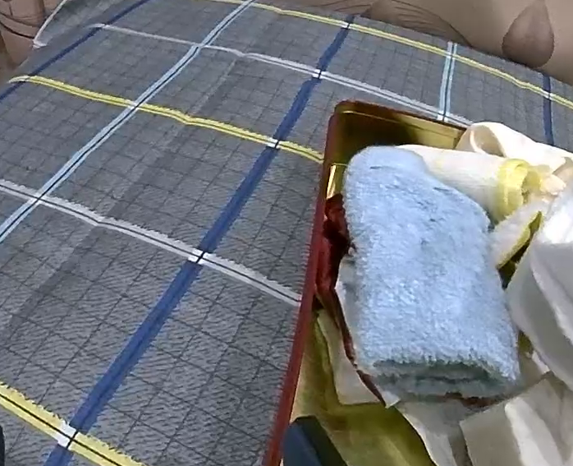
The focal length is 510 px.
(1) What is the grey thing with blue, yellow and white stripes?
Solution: It is a checked cloth spread over the surface.
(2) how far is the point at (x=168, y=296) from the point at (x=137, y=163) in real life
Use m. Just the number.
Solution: 0.102
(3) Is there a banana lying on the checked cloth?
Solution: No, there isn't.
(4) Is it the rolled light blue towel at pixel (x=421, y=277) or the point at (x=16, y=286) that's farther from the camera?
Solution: point at (x=16, y=286)
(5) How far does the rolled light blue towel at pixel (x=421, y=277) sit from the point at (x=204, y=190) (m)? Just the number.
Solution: 0.147
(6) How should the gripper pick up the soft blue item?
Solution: Close gently around its sides and lift it straight up so it stays folded.
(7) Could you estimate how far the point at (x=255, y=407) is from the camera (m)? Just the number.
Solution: 0.197
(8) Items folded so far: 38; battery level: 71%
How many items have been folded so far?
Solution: 38 items
